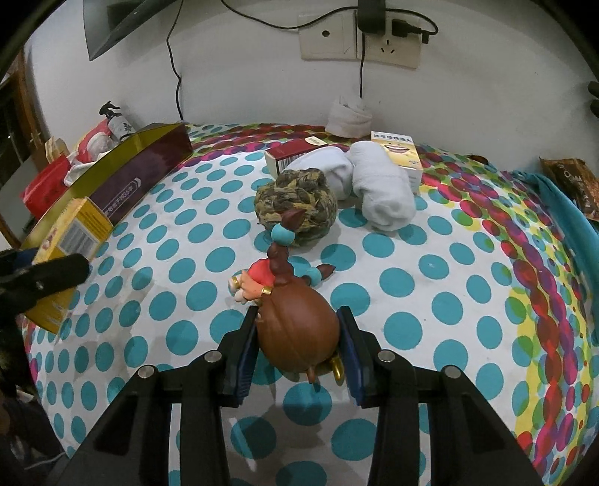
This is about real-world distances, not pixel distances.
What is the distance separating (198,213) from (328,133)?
222 mm

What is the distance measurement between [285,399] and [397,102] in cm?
36.6

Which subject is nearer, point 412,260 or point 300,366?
point 300,366

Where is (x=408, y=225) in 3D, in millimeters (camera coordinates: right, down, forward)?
(90, -23, 174)

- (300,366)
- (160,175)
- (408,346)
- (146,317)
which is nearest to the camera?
(300,366)

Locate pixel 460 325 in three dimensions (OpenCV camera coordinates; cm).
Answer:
(10.3, 4.6, 11.5)

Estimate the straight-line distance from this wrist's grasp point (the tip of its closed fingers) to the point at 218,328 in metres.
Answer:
0.05

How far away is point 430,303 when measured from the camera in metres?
0.13

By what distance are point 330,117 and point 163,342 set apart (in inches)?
12.69

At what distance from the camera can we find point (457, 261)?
14.6 centimetres

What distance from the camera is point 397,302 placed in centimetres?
13.2

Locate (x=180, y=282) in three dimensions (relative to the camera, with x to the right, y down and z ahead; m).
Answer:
(-0.089, 0.022, 0.156)

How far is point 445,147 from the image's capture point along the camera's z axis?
274 mm

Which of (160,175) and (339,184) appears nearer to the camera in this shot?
(339,184)

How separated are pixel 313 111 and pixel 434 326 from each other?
34.9 centimetres

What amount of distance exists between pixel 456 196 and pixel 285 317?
0.22m

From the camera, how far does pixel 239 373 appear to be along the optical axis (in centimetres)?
7.1

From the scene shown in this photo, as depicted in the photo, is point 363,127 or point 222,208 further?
point 363,127

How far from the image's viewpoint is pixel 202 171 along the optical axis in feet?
0.88

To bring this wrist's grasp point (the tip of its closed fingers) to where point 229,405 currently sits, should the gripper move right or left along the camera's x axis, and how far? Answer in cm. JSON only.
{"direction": "left", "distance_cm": 2.5}

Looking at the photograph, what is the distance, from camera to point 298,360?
0.09m

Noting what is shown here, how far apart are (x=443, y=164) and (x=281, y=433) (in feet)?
1.06

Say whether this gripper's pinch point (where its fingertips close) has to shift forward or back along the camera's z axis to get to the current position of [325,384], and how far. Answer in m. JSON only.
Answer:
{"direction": "back", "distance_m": 0.024}

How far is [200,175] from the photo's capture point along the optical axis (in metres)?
0.26

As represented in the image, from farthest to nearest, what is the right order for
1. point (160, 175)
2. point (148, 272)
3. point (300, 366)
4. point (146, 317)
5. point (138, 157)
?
point (160, 175)
point (138, 157)
point (148, 272)
point (146, 317)
point (300, 366)

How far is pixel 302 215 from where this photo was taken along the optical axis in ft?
0.35

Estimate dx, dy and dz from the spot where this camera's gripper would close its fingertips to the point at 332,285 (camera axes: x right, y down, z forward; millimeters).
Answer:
(21, -16, 16)
